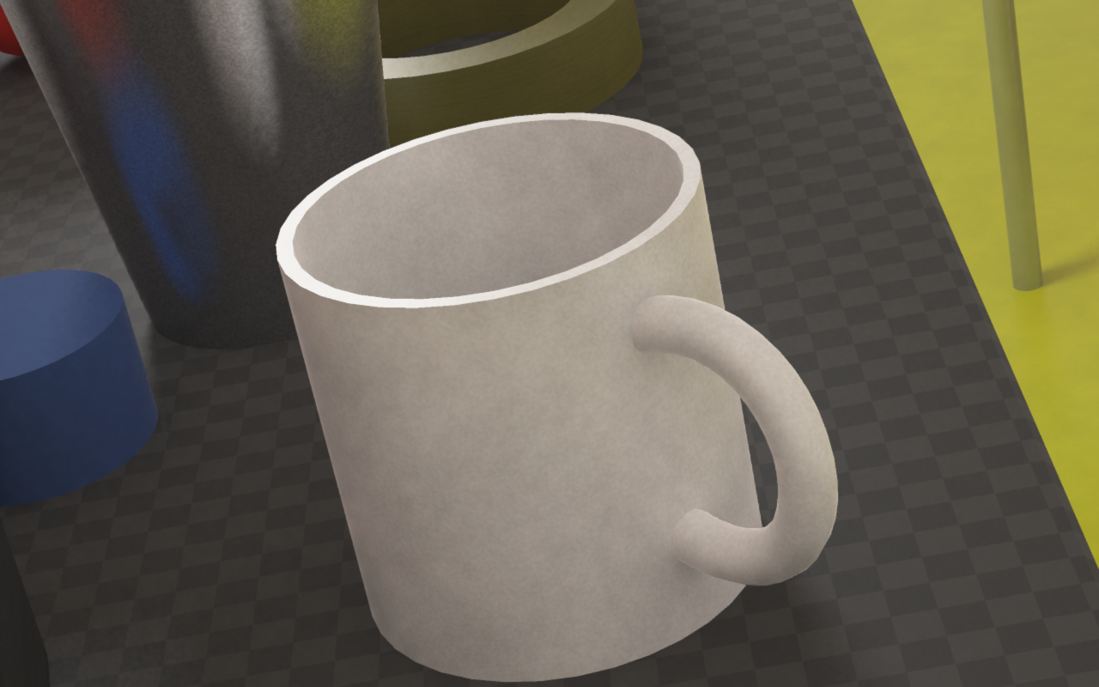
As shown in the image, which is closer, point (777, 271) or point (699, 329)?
point (699, 329)

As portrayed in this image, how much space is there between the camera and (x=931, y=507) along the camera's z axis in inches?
18.34

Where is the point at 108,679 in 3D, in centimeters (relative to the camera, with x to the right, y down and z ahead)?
(-8.4, 6.4, 46.6)

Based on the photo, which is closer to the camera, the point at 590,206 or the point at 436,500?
the point at 436,500

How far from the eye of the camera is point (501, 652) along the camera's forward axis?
0.438m

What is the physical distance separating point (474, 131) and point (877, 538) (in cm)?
10.9

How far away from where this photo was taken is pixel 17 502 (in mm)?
533

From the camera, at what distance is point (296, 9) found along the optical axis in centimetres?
54.0

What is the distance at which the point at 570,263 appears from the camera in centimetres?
48.1

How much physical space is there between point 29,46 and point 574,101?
169mm

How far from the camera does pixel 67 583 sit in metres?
0.501

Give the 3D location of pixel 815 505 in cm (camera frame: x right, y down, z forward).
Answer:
(4.4, 2.7, 40.2)

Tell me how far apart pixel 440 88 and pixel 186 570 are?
19.8 cm

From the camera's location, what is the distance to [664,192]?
456 mm

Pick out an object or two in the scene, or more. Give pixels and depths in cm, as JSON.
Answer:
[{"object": "mug", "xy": [546, 398], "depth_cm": 41.3}]

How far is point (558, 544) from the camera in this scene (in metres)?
0.426

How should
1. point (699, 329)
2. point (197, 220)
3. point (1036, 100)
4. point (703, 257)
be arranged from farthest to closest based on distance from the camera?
point (1036, 100), point (197, 220), point (703, 257), point (699, 329)

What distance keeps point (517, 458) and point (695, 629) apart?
0.174ft
